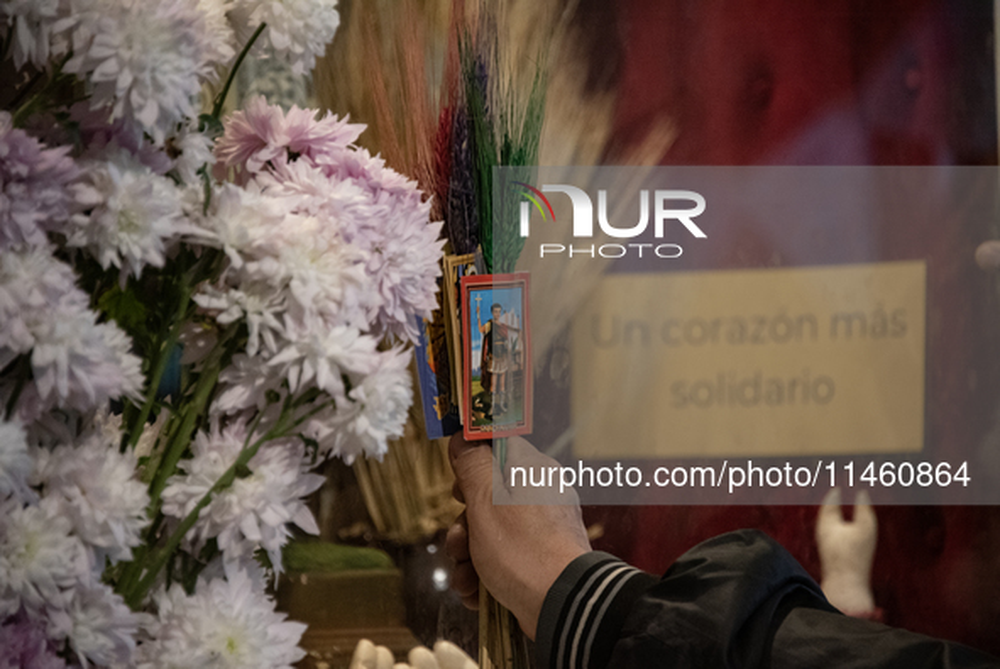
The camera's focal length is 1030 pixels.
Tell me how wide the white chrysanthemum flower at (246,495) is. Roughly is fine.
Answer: 3 inches
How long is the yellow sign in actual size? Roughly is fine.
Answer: 10 inches
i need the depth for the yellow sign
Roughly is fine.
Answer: 30 inches
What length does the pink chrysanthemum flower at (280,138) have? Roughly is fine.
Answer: 3 inches
